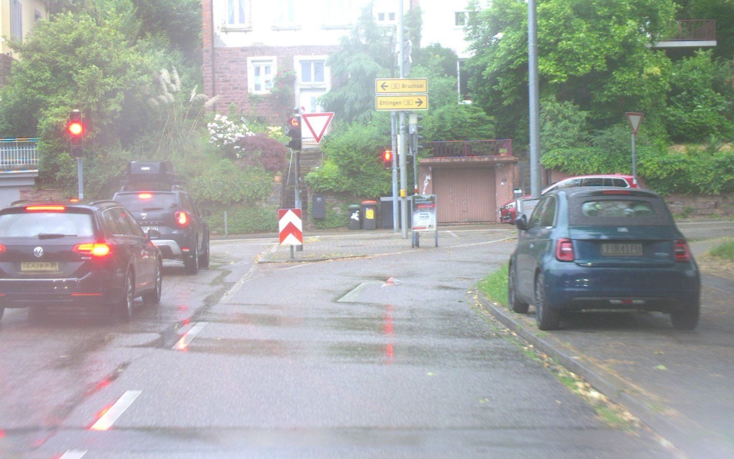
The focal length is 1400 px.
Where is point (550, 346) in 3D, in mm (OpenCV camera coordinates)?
(1831, 1165, 14013)

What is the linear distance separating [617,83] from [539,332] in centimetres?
3962

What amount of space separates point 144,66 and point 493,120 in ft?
43.6

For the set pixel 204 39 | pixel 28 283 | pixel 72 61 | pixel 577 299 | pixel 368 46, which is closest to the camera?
pixel 577 299

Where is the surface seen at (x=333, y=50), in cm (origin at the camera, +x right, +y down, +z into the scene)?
(-141, -750, 5918)

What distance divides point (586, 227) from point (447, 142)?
39.3 m

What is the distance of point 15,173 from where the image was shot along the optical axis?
5121 centimetres

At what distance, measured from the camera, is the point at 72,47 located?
52230mm

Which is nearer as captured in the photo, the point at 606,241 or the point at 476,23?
the point at 606,241

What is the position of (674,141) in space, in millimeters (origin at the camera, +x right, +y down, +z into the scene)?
(11271, -3197, 51437)

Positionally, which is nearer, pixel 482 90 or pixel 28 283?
pixel 28 283

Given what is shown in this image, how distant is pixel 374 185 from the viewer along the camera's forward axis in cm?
5170

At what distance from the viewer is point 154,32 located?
64.8 metres

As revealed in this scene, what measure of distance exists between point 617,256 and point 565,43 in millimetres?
38694

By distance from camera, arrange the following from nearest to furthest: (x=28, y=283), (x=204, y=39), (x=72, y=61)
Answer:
(x=28, y=283)
(x=72, y=61)
(x=204, y=39)

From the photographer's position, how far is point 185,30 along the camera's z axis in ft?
216

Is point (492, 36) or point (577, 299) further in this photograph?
point (492, 36)

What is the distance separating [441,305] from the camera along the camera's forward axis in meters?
37.6

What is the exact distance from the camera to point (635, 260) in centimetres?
1432

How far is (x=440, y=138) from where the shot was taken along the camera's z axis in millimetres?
51698

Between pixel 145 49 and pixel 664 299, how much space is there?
41.6m

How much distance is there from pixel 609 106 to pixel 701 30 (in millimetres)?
13019

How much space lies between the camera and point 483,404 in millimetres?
10101
